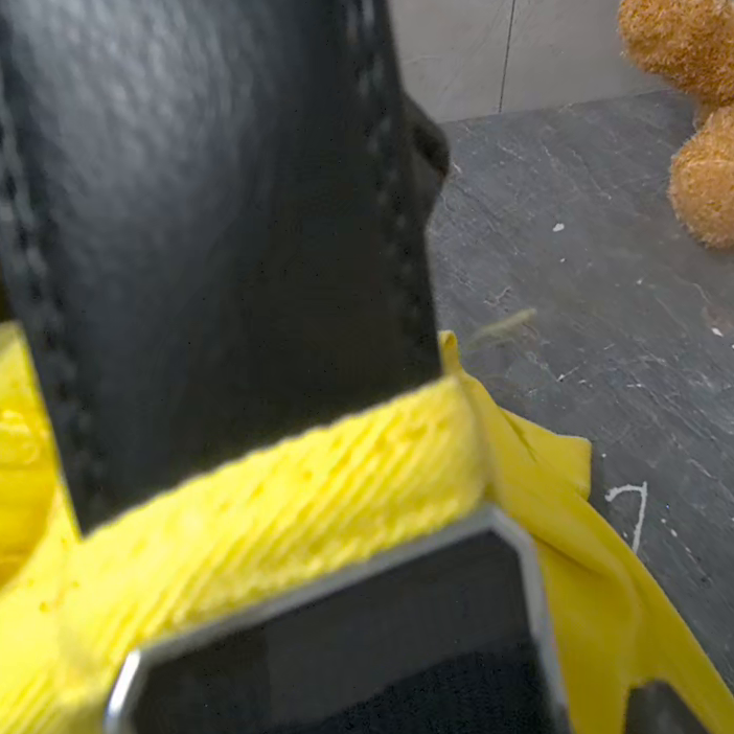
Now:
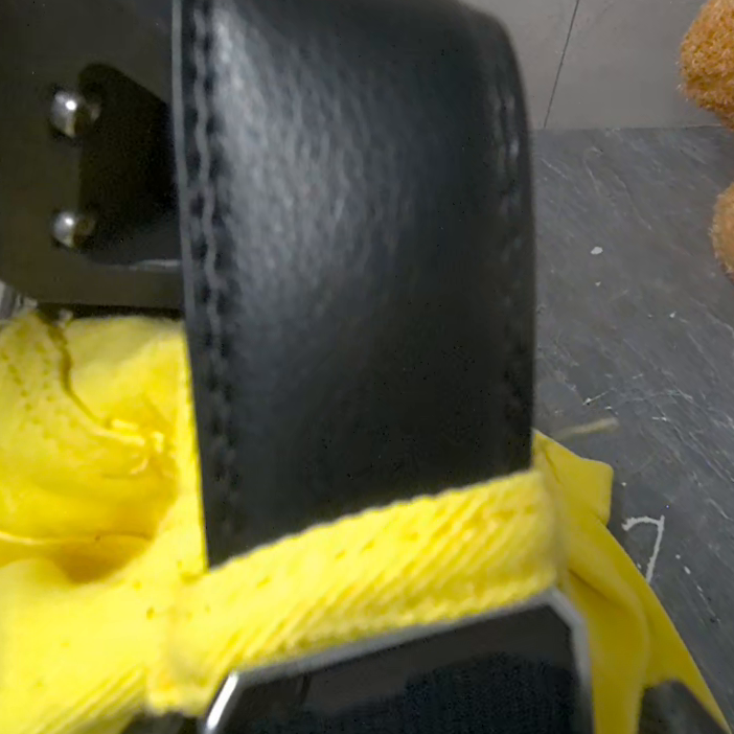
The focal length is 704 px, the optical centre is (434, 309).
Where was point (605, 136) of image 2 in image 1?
[559, 113]
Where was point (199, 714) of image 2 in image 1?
moved
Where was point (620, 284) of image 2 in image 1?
[585, 258]
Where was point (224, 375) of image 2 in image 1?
moved
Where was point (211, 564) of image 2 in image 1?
moved
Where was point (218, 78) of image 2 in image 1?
moved
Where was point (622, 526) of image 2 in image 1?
[605, 497]
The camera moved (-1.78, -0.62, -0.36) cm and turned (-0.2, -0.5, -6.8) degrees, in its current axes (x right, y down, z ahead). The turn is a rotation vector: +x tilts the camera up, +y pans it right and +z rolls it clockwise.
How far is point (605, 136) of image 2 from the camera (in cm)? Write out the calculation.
Same point in image 1: (559, 113)
Lens distortion: small, but non-square pixels can throw off triangulation
Depth ≈ 62.0 cm
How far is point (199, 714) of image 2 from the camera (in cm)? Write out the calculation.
Same point in image 1: it moved, so can't triangulate
Depth ≈ 7.0 cm
